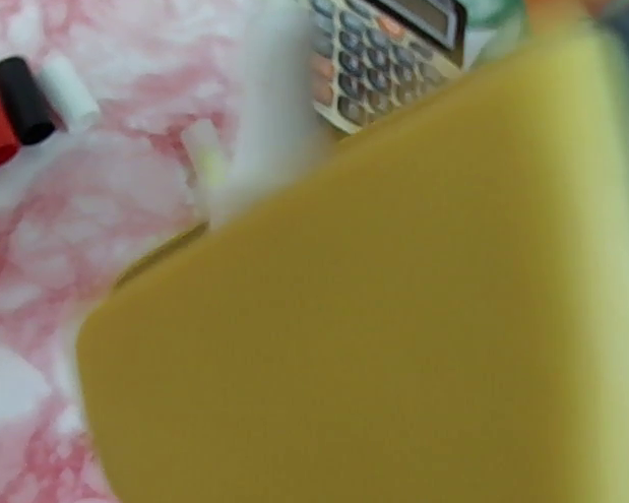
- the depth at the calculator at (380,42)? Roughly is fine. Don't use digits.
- Seventeen inches
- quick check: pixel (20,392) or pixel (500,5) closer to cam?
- Pixel (20,392)
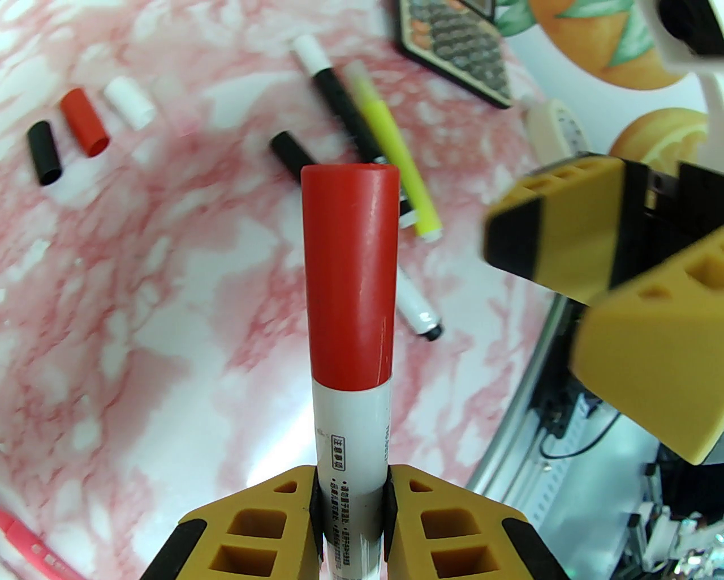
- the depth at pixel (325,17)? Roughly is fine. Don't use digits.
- Nine inches
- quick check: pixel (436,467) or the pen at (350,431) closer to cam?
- The pen at (350,431)
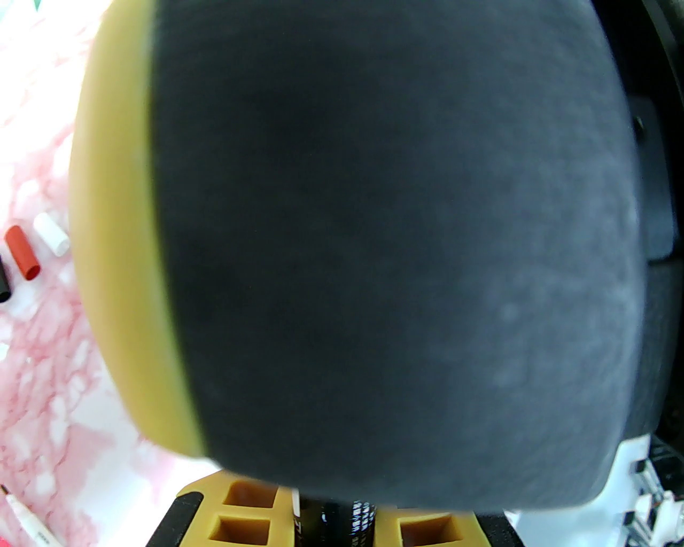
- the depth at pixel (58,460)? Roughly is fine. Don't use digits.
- Five inches
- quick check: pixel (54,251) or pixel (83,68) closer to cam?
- Pixel (54,251)
